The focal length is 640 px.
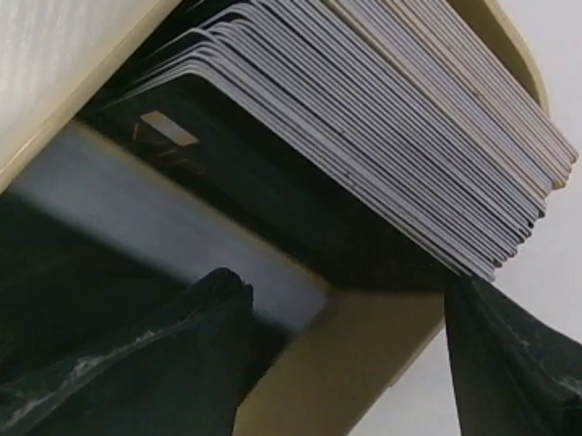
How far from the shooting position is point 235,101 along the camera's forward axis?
0.11 m

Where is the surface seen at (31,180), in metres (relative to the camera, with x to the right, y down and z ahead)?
(-0.057, -0.008, 0.147)

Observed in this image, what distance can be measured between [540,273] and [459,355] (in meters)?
0.12

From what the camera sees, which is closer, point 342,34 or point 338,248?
point 342,34

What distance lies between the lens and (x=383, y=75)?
0.12 meters

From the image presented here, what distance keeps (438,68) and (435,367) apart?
12.9 cm

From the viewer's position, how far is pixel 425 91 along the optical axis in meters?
0.12

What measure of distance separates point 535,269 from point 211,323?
0.15m

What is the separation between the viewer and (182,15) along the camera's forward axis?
11.5 centimetres

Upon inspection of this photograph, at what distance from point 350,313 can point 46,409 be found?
0.12m

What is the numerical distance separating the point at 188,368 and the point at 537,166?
0.289ft

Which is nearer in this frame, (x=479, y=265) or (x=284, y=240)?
(x=479, y=265)

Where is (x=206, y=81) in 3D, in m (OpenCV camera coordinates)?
(-0.013, -0.022, 0.104)

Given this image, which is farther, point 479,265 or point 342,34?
point 479,265

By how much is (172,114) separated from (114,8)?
46 millimetres

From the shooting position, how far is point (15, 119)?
150mm

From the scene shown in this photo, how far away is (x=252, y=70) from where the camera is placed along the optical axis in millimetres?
107

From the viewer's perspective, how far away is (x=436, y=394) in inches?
8.84

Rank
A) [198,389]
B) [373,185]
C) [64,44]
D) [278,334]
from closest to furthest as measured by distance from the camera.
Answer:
[198,389] → [373,185] → [64,44] → [278,334]

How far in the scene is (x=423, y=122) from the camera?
0.12 metres

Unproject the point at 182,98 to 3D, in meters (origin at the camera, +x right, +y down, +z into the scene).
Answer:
(-0.019, -0.021, 0.112)

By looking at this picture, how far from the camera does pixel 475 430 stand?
11.1 centimetres

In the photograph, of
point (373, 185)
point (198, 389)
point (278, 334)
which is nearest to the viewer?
point (198, 389)
